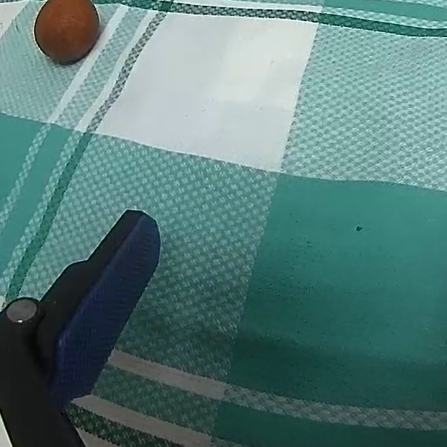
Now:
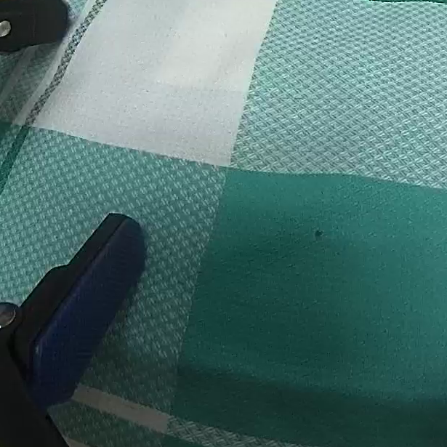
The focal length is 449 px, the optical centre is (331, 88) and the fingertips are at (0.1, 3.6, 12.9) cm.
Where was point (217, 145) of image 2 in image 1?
[268, 154]
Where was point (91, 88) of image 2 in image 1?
[150, 101]
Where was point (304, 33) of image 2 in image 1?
[341, 62]
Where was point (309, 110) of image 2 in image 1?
[348, 127]
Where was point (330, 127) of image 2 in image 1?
[366, 142]
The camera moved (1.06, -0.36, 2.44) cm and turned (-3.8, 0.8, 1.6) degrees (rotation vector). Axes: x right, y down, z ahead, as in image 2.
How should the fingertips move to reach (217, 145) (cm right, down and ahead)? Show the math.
Same point in image 1: (268, 154)
Lens distortion: small
Without the rotation = (268, 154) rotated by (3.8, -0.8, -1.6) degrees = (264, 126)
Disparity in x = 264 − 217 = 47 px
Pixels from centre = 264 − 331 = -67 px
Depth = (focal length × move right − pixels from centre × move ahead) / disparity = (449 × 1.06 − (-67) × 2.44) / 47 = (475.94 − (-163.48)) / 47 = 639.42 / 47 = 13.6 cm
Right of the camera ≈ -3.6 cm
Down from the camera ≈ 1.8 cm
From the fingertips = (right, down, depth) − fingertips = (-3.6, 1.8, 13.6) − (0.1, 3.6, 12.9) = (-3.7, -1.8, 0.7) cm
Between the fingers? maybe
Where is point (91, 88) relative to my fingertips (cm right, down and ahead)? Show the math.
Same point in image 1: (150, 101)
Lens distortion: too large to triangulate
Estimated depth ≈ 14.0 cm
Right of the camera ≈ -8.4 cm
Down from the camera ≈ 0.0 cm
From the fingertips = (right, down, depth) − fingertips = (-8.4, 0.0, 14.0) − (0.1, 3.6, 12.9) = (-8.5, -3.6, 1.1) cm
Between the fingers? no
